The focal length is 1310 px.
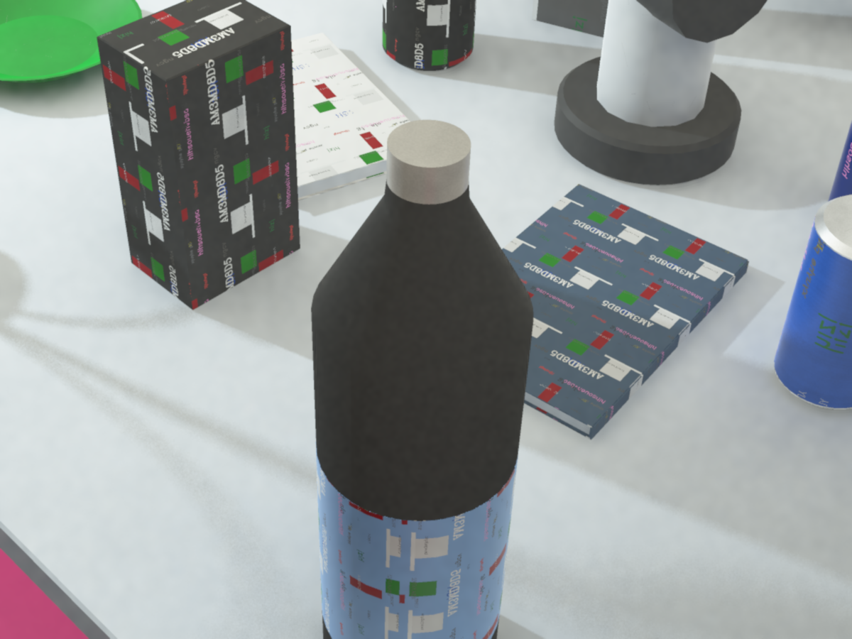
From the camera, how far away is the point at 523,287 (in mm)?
521

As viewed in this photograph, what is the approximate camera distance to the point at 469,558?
56.6 centimetres

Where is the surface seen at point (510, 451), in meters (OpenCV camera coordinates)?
(0.035, 0.055, 0.544)

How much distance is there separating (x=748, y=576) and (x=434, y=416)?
11.66 inches

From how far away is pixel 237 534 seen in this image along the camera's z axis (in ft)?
2.380

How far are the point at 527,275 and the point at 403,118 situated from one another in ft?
0.660

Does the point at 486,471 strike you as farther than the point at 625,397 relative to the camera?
No

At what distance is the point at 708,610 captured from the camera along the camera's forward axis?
0.698 metres

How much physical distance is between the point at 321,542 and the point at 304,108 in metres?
0.502

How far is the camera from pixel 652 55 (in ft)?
3.086

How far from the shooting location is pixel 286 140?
2.775ft

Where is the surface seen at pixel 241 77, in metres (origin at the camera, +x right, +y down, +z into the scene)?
(-0.111, -0.145, 0.787)

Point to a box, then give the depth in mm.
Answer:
(204, 143), 792 mm

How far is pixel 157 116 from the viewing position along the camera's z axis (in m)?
0.771

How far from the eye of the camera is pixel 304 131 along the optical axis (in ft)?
3.272

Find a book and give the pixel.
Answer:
[609, 302]

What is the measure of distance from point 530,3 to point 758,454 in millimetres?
553

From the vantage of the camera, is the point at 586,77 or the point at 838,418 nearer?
the point at 838,418

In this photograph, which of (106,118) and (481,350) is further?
(106,118)
